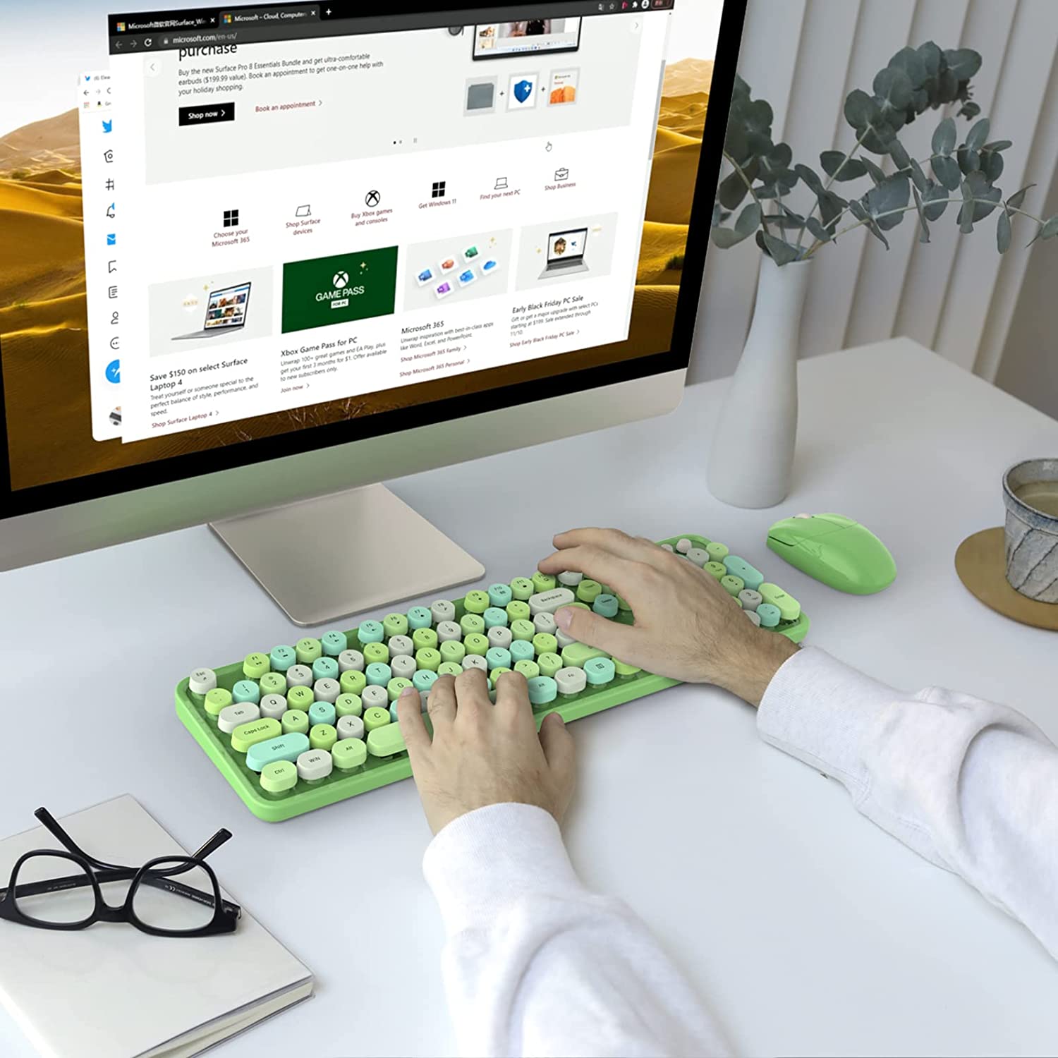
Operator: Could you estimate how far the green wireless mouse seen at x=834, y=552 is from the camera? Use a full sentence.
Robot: The green wireless mouse seen at x=834, y=552 sits 127.9 centimetres from the camera.
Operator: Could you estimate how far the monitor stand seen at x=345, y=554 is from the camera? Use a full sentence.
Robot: The monitor stand seen at x=345, y=554 sits 125.0 centimetres from the camera.
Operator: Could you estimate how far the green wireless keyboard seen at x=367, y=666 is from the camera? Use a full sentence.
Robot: The green wireless keyboard seen at x=367, y=666 sits 112.2 centimetres from the camera.
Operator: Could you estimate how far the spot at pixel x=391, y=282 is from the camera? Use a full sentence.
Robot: The spot at pixel x=391, y=282 sits 113.4 centimetres from the camera.
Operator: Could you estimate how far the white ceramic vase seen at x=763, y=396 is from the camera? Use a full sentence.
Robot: The white ceramic vase seen at x=763, y=396 sits 134.2 centimetres from the camera.
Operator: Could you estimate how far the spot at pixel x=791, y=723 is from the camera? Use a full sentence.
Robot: The spot at pixel x=791, y=723 sits 112.5 centimetres from the camera.
